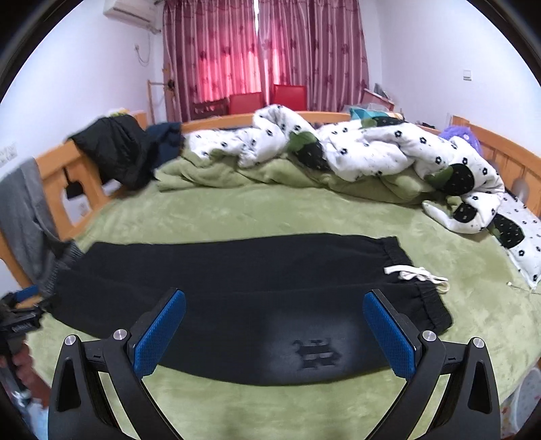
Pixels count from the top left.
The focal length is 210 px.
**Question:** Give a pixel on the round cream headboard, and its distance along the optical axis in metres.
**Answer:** I can't tell, because I don't see any round cream headboard.

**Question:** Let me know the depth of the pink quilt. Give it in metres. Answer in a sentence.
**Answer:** No pink quilt in view, so I can't say.

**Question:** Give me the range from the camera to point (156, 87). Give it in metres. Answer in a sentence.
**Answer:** The distance between the lens and point (156, 87) is 1.712 m.

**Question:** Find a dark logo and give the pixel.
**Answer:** (316, 354)

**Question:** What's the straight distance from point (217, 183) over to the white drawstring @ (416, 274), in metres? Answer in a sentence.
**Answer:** The segment joining point (217, 183) and the white drawstring @ (416, 274) has a length of 0.740 m.

